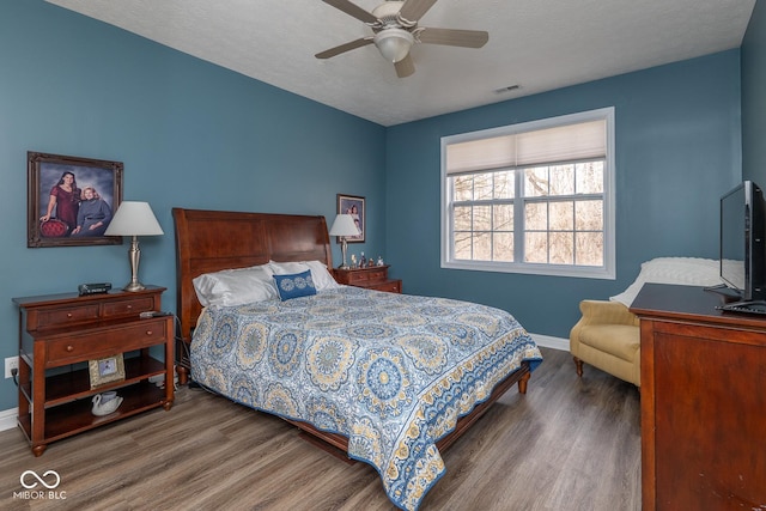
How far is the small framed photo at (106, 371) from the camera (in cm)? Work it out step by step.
Edge pixels: (88, 375), (124, 367)
Physical size ≈ 24.9 cm
Apparent size = √((124 - 88)² + (375 - 367)²) = 37 px
Focal length ≈ 380 px
Depth = focal length × physical size / apparent size = 380 × 24.9 / 37 = 255.7 cm
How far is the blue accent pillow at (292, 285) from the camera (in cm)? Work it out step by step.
Edge pixels: (276, 288), (313, 281)
Physical size ≈ 35.1 cm
Apparent size = √((313 - 276)² + (288 - 281)²) = 38 px
Depth = focal length × physical size / apparent size = 380 × 35.1 / 38 = 351.0 cm
